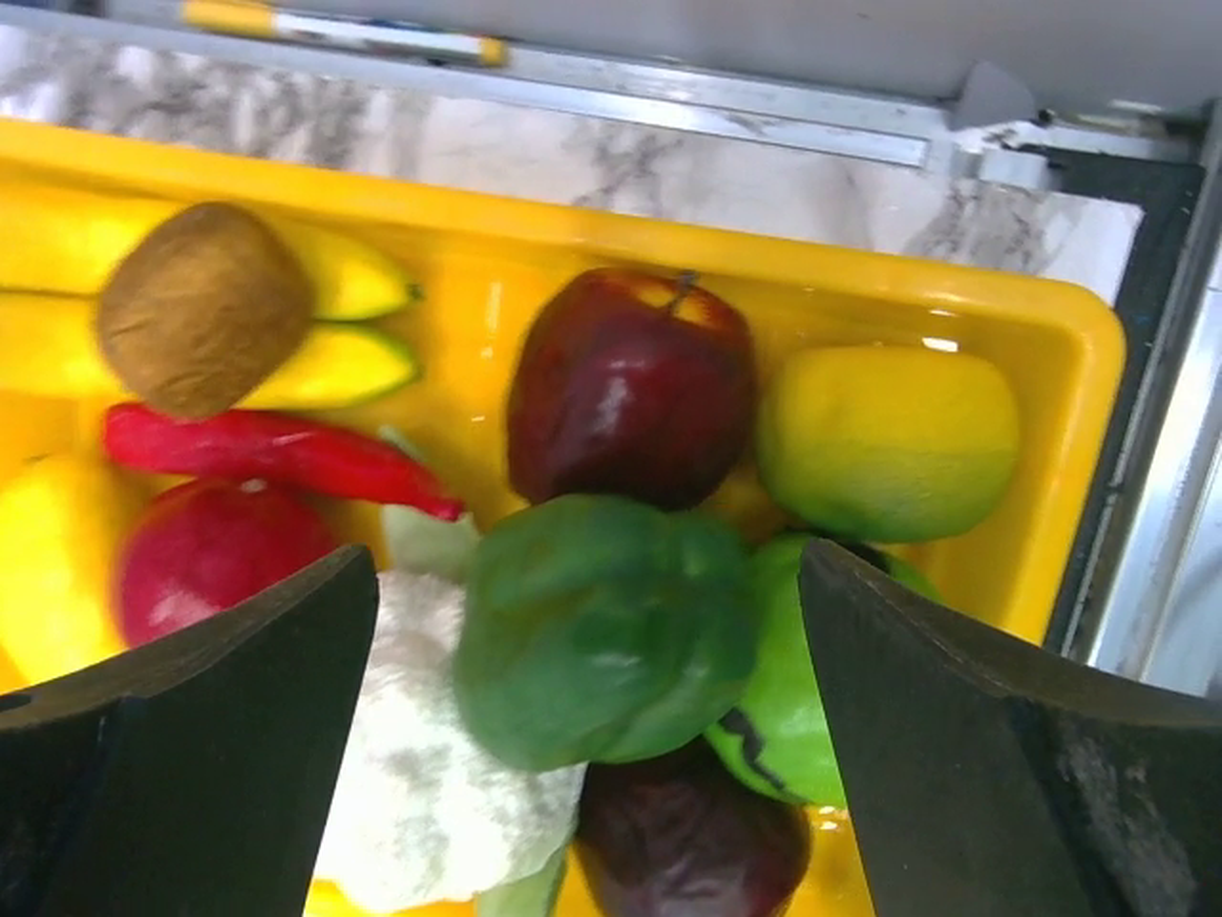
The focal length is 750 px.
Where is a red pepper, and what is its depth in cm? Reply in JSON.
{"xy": [239, 444], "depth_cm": 26.7}
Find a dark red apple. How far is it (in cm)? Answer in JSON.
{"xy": [634, 383], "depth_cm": 19.7}
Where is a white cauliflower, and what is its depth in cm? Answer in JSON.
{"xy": [434, 822], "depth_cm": 22.3}
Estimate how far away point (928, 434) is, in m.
0.197
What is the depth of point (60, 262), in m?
0.248
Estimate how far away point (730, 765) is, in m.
0.223
